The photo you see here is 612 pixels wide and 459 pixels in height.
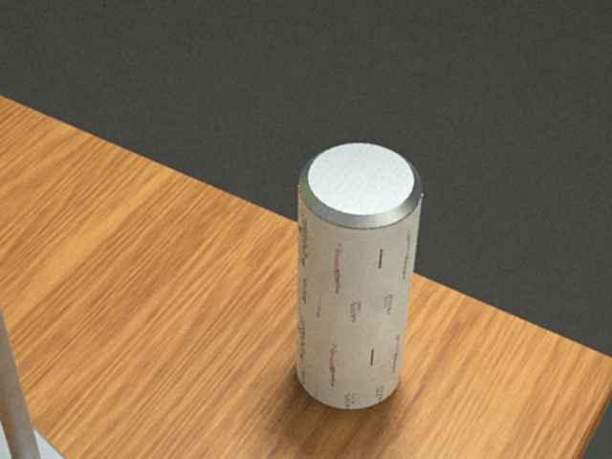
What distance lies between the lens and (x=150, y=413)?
562 mm

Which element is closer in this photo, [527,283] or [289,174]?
[527,283]

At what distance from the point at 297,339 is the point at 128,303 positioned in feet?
0.36

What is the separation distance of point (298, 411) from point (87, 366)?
0.11m

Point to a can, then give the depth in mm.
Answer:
(355, 273), 490 mm

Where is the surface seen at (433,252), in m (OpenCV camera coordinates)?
(0.181, 0.033, 1.618)

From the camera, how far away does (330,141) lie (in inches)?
70.36

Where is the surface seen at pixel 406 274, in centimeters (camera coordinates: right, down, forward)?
(4.5, 2.0, 50.8)

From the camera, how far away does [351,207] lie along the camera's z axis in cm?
47.4

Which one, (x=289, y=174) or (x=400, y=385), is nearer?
(x=400, y=385)

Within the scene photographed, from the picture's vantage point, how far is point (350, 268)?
1.602 ft

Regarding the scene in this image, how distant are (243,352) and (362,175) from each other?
145 millimetres

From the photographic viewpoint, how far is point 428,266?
1599mm

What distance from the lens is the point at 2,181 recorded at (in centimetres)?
67.9

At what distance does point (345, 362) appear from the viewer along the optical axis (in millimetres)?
534

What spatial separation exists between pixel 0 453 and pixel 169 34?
4.989ft

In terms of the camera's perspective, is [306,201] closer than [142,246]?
Yes

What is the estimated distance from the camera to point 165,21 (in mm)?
2010
